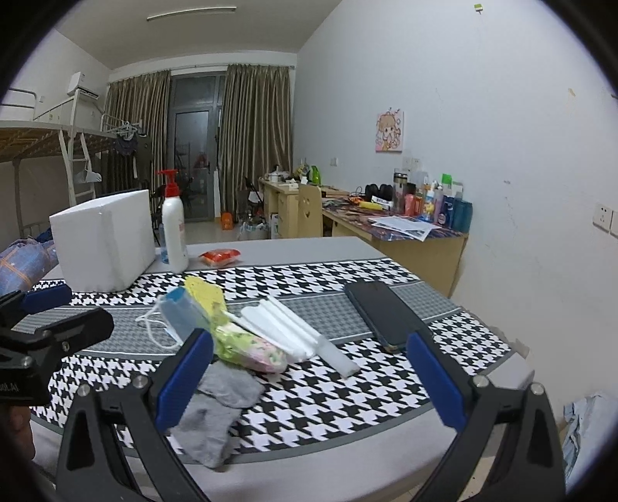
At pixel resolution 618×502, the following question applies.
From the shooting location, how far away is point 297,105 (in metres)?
3.136

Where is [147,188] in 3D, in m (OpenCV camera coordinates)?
(-2.590, -1.197, 3.006)

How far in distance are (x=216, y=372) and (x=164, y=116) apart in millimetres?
4109

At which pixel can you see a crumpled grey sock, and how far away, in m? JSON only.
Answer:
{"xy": [220, 409], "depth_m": 0.151}

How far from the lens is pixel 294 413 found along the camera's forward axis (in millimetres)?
180

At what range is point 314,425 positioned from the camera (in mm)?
169

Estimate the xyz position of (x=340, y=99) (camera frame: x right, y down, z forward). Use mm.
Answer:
(307, -1617, 1916)

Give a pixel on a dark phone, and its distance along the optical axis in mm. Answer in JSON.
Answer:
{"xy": [382, 312], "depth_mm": 315}

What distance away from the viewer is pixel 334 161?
222.9cm

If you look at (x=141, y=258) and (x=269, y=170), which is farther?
(x=269, y=170)

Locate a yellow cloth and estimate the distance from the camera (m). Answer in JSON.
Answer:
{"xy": [204, 295], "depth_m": 0.320}

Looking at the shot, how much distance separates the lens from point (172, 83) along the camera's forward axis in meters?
2.546

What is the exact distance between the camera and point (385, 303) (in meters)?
0.338

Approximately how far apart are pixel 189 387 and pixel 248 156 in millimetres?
3914

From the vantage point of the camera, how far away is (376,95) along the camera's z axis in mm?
1402

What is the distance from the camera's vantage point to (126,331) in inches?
9.55

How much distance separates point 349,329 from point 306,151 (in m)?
3.144

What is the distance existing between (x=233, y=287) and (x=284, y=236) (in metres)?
1.715

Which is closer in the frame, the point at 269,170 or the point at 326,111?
the point at 326,111

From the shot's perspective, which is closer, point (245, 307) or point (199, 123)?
point (245, 307)
